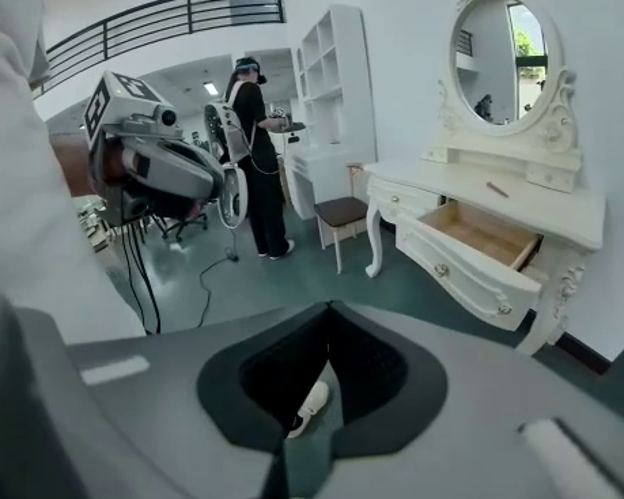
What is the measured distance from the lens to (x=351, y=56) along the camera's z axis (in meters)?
1.093

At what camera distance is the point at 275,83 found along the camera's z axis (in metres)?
3.207

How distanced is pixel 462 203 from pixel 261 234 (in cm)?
148.6

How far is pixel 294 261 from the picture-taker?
5.584ft

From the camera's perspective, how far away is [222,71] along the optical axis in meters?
2.850

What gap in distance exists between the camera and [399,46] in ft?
2.724

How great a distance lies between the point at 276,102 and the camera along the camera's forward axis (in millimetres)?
3410

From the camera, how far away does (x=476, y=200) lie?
50.4 cm

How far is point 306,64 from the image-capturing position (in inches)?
59.77

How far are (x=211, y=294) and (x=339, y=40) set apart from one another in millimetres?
2156

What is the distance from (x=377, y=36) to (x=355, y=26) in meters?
0.224

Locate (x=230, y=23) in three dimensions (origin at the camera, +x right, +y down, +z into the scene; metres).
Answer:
(-1.378, -3.324, 1.893)

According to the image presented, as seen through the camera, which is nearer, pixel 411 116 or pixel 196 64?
pixel 411 116

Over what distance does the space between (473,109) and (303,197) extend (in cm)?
171.3

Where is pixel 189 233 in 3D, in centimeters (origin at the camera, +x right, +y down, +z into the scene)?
(-159.1, -16.3, 250.9)

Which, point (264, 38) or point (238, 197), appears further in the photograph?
point (264, 38)

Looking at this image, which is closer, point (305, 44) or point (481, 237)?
point (481, 237)

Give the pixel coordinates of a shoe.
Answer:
[314,403]
